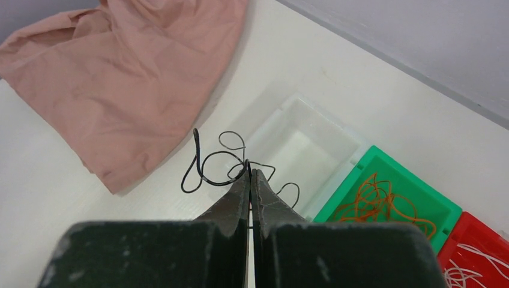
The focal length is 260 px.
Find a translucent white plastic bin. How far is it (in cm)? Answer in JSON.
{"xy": [302, 142], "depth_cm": 40.2}
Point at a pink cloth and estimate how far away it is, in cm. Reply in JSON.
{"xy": [113, 67], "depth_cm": 44.2}
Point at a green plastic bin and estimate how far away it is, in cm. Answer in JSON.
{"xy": [439, 210], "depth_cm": 29.8}
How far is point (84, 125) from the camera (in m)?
0.395
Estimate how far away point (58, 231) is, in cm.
36.2
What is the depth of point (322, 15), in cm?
49.1
